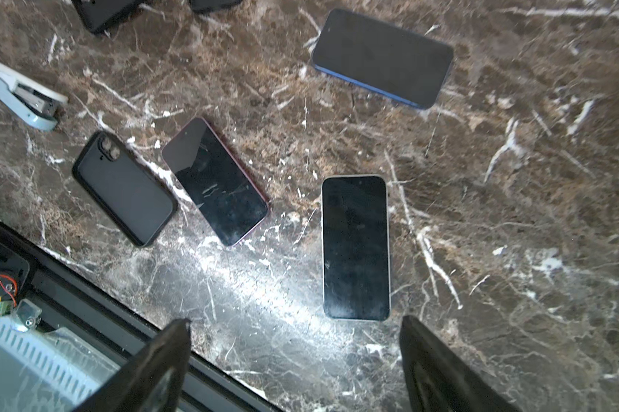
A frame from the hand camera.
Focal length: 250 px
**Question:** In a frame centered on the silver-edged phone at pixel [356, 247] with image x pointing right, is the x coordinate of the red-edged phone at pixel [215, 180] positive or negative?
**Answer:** negative

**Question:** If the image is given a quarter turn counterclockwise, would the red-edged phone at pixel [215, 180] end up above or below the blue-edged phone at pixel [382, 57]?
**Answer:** below

